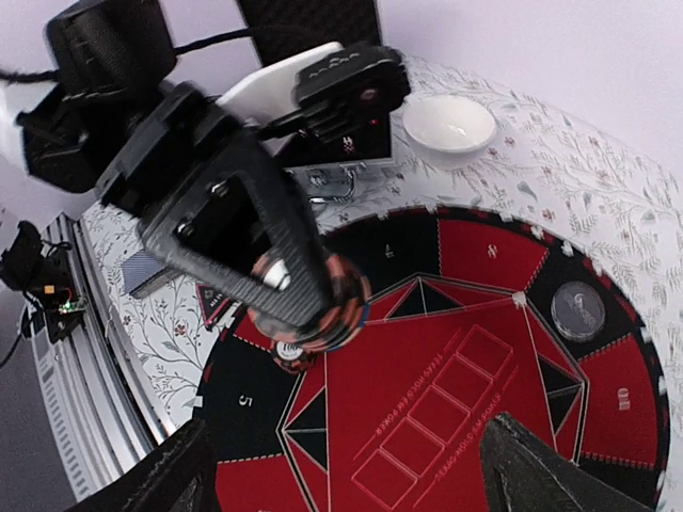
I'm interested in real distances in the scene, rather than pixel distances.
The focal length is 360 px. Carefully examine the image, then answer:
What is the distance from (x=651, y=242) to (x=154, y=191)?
50.5cm

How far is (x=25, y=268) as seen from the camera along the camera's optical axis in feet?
1.211

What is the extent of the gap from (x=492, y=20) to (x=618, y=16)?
215mm

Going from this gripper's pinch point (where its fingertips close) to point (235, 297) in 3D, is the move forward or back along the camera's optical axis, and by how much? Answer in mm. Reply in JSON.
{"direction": "forward", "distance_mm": 35}

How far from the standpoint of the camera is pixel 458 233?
39.7cm

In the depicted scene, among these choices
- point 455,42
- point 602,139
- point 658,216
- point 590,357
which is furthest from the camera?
point 455,42

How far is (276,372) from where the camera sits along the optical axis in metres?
0.341

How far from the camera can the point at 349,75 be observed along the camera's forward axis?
14.4 centimetres

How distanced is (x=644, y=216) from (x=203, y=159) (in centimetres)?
50.5

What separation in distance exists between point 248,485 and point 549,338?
1.039 ft

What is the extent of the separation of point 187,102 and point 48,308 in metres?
0.512

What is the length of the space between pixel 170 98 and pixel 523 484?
0.583 ft

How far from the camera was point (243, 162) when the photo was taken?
5.22 inches

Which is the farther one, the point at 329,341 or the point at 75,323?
the point at 75,323

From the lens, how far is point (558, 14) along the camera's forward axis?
0.387 metres

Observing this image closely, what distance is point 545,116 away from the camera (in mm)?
496

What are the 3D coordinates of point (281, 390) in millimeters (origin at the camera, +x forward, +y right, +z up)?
(330, -59, -132)

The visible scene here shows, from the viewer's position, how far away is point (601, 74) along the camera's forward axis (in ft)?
1.305

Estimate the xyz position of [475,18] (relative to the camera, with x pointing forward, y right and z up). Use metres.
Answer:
(0.501, 0.225, 0.400)

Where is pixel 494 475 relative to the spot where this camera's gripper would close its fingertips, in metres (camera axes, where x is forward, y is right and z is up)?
(-0.010, 0.041, -0.010)

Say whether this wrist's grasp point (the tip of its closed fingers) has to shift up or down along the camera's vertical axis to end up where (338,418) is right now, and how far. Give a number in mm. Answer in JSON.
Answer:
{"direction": "down", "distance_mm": 96}

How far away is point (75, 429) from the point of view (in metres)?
0.328

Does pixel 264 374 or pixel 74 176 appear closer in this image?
pixel 74 176

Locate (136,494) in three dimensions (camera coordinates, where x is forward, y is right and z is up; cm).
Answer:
(5.4, -4.2, -4.9)

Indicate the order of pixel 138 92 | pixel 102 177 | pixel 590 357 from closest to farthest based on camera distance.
1. pixel 102 177
2. pixel 138 92
3. pixel 590 357

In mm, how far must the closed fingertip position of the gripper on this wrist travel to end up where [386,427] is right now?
228

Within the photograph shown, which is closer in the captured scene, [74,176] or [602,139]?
[74,176]
